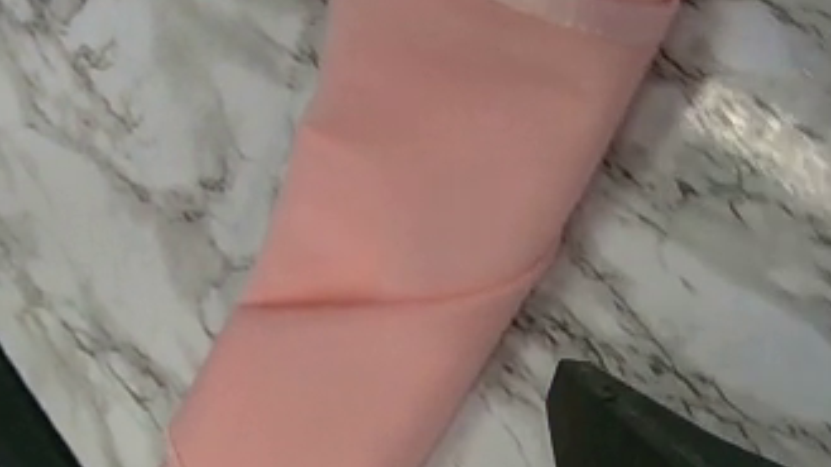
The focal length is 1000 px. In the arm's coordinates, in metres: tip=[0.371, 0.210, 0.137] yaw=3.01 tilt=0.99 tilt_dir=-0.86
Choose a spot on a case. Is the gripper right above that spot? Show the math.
Case: at (438, 175)
Where the gripper would land: (672, 242)
Offset right in the image ≈ -0.053 m
Offset up in the image ≈ 0.010 m
Image right, in the arm's axes = (cos(yaw), sin(yaw)) = (cos(3.01), sin(3.01)) = (-0.991, 0.131)
Image up, in the arm's axes = (-sin(yaw), cos(yaw)) = (-0.131, -0.991)
Move = offset right × image right + offset up × image up = -0.053 × (-0.991, 0.131) + 0.010 × (-0.131, -0.991) = (0.051, -0.017) m
Target = tip + move = (0.371, 0.210) + (0.051, -0.017) = (0.422, 0.193) m
Length of the move = √(0.051² + (-0.017)²) = 0.054 m
Lined up (within 0.02 m)? 0.054 ≥ 0.02, so no
